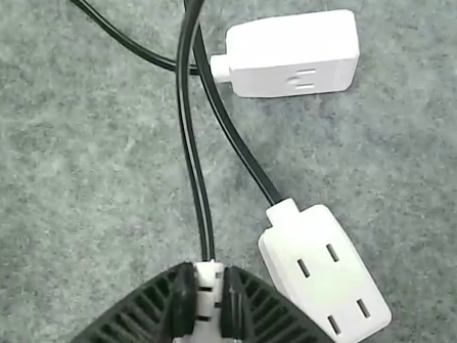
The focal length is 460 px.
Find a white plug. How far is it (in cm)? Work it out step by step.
Pixel: (316, 266)
Opposite edges: (279, 204), (357, 341)
Size in pixels = √((357 - 279)² + (341 - 204)²) = 158 px
Physical size ≈ 5.6 cm
Distance = focal length × physical size / size in pixels = 460 × 5.6 / 158 = 16.3 cm
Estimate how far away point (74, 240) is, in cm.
18.2
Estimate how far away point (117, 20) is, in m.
0.204
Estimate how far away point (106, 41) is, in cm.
20.2
